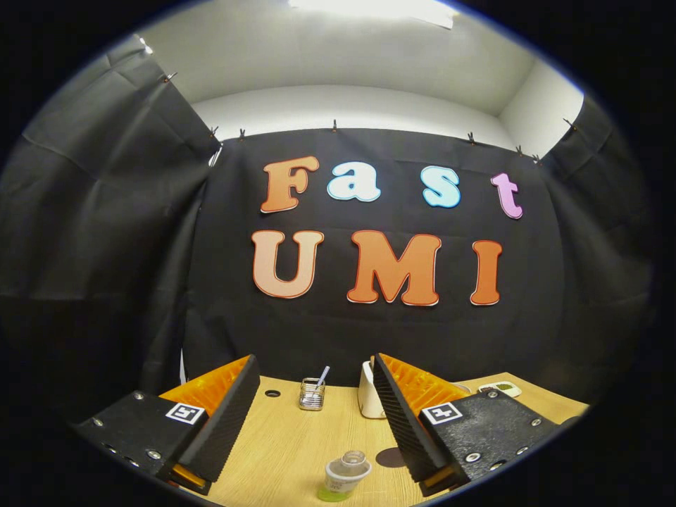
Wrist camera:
How far is the spot at pixel (353, 270) from where the picture was taken?
0.843 m
The spot at pixel (489, 341) is how far from the camera?
0.757 m
How far away from the viewer does the spot at pixel (319, 280) sit?
0.849 m
What distance is the spot at pixel (416, 107) from the camera at?
1.278 m
